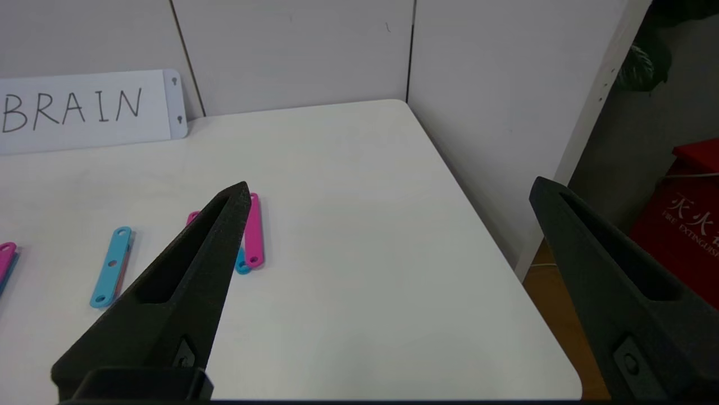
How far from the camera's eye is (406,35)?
0.668 m

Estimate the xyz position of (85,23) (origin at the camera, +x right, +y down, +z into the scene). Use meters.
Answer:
(-0.424, -0.281, 0.555)

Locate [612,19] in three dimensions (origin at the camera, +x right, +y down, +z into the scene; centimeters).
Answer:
(22.4, -16.8, 32.5)

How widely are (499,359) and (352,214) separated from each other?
24.4 cm

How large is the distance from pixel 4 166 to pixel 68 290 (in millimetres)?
330

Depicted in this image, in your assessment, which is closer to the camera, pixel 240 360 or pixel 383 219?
pixel 240 360

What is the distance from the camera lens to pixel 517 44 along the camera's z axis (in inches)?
17.33

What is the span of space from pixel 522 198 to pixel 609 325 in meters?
0.440

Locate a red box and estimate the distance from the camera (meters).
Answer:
(687, 219), 0.992 meters

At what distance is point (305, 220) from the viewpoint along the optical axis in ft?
1.572

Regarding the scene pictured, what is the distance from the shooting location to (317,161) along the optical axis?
579 mm

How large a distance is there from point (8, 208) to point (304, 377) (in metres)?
0.486

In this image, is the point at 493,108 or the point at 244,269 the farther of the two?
the point at 493,108

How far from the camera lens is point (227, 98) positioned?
0.672 m

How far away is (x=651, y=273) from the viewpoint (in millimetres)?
83

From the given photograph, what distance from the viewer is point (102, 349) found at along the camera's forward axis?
0.068 metres

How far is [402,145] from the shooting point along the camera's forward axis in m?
0.612

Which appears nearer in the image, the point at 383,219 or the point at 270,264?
the point at 270,264
